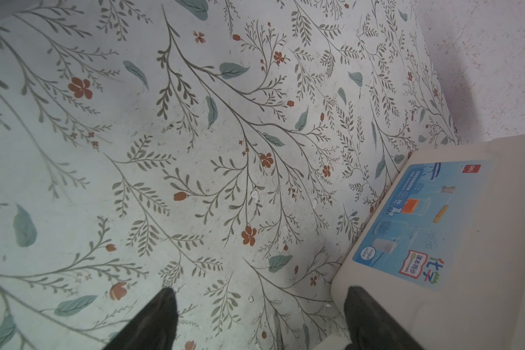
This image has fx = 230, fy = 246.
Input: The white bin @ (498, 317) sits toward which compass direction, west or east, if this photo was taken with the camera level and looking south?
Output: West.
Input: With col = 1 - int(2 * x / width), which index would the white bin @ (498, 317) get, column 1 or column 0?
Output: Column 0.
